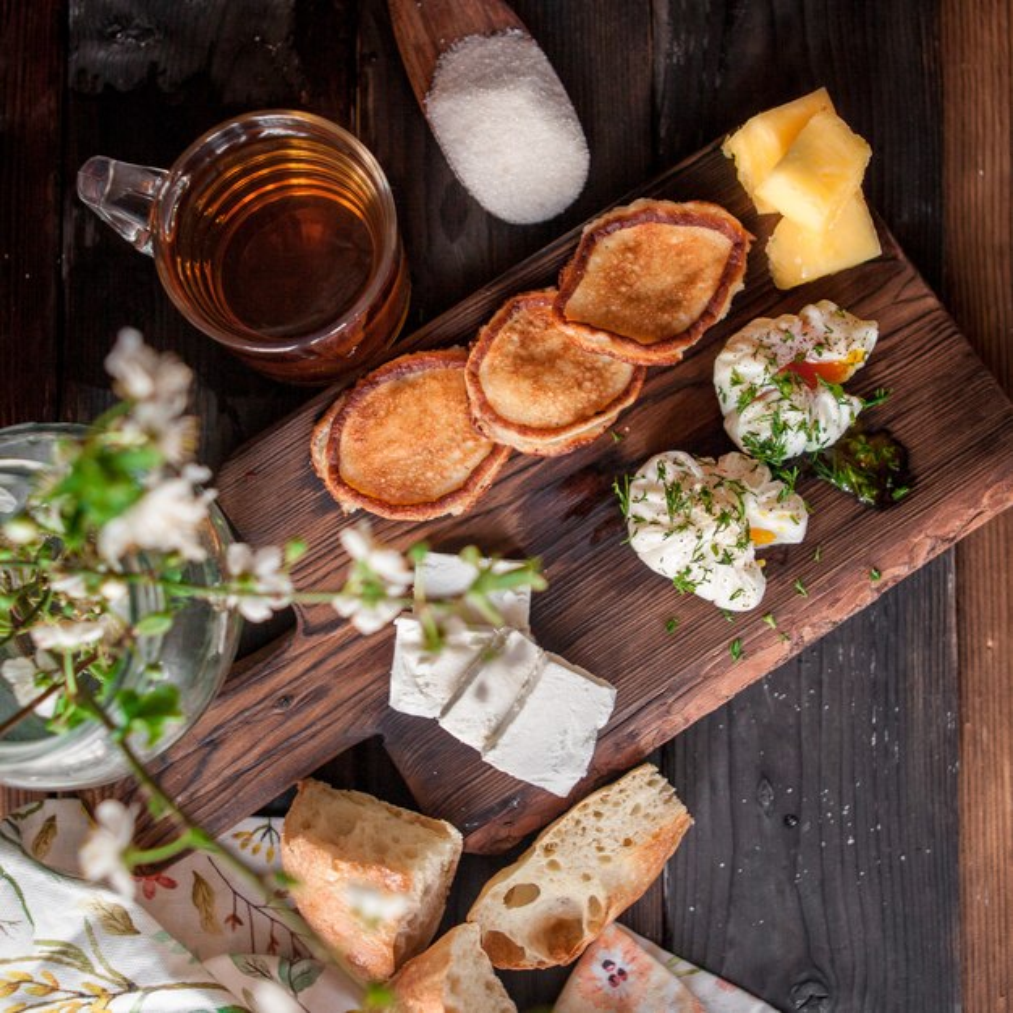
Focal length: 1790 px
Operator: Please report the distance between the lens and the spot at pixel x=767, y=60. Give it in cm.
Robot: about 67.7 cm
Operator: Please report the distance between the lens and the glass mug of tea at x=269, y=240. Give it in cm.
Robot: about 64.6 cm
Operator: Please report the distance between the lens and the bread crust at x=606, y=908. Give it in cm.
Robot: about 65.7 cm
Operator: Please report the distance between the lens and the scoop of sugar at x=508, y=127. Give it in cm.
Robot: about 65.7 cm
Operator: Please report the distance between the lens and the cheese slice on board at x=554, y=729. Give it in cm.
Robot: about 64.1 cm
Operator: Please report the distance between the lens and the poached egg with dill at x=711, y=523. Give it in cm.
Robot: about 62.9 cm
